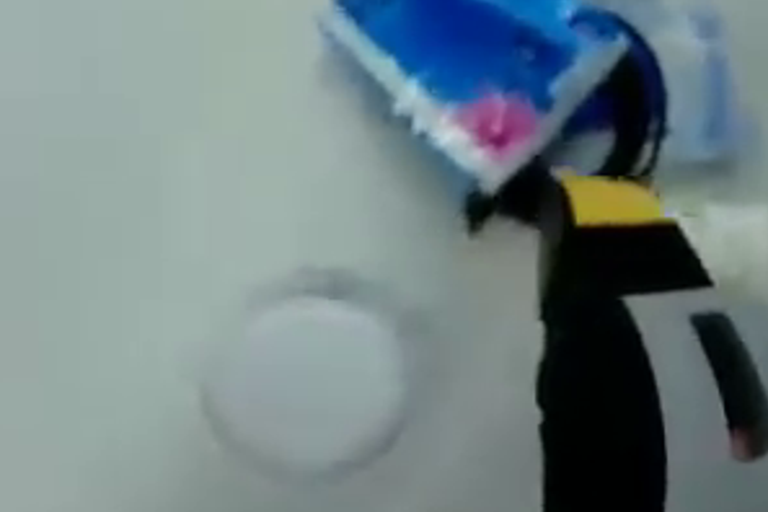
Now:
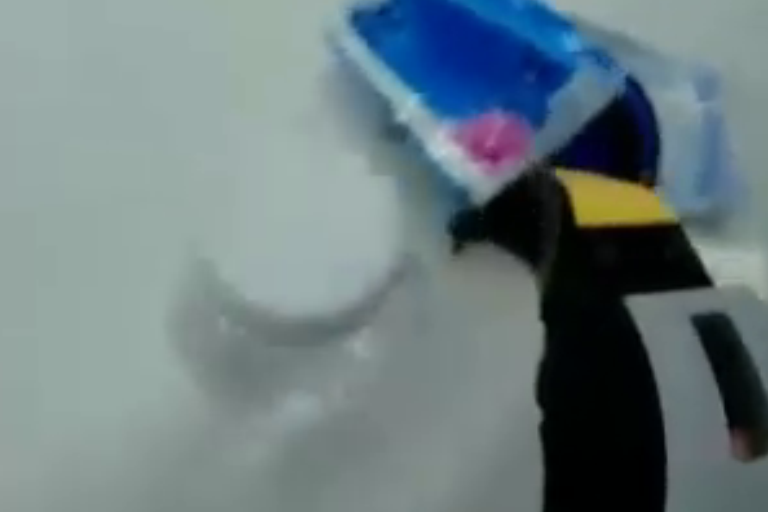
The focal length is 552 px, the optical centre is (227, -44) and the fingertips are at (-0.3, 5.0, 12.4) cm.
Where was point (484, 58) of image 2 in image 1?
[479, 34]
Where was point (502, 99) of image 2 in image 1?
[503, 79]
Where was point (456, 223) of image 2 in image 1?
[469, 207]
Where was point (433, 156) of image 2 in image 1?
[437, 143]
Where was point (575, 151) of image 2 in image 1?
[581, 114]
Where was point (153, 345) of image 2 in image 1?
[157, 352]
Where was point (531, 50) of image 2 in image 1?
[528, 30]
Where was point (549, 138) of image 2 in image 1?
[554, 121]
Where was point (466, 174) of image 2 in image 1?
[473, 161]
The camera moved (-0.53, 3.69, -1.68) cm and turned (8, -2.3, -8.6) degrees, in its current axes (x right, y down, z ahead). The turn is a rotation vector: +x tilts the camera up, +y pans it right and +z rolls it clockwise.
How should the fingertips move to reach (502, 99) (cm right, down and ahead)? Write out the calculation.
Match in image 1: (503, 79)
Lens distortion: noticeable, but triangulation still works here
With the camera's turn undone = (503, 79) rotated by (-8, 2.3, 8.6) degrees = (516, 212)
Disparity in y = 212 - 99 = 113 px
Pixels from centre = 212 - (-44) = 256 px
Depth = (focal length * move down - pixels from centre * move ahead) / disparity = (552 * 3.69 - 256 * (-1.68)) / 113 = (2036.88 - (-430.08)) / 113 = 2466.96 / 113 = 21.8 cm
Right of the camera ~ 12.2 cm
Down from the camera ~ 6.4 cm
Offset = (right, down, depth) - fingertips = (12.2, 6.4, 21.8) - (-0.3, 5.0, 12.4) = (12.5, 1.4, 9.4) cm
Is that point where the fingertips would close? no
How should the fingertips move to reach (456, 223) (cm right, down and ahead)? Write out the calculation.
Match in image 1: (469, 207)
Lens distortion: noticeable, but triangulation still works here
With the camera's turn undone = (469, 207) rotated by (-8, 2.3, 8.6) degrees = (467, 353)
Disparity in y = 353 - 223 = 130 px
Pixels from centre = 353 - (-44) = 397 px
Depth = (focal length * move down - pixels from centre * move ahead) / disparity = (552 * 3.69 - 397 * (-1.68)) / 130 = (2036.88 - (-666.96)) / 130 = 2703.84 / 130 = 20.8 cm
Right of the camera ~ 10.1 cm
Down from the camera ~ 11.8 cm
Offset = (right, down, depth) - fingertips = (10.1, 11.8, 20.8) - (-0.3, 5.0, 12.4) = (10.4, 6.8, 8.4) cm
Is that point where the fingertips would close? no
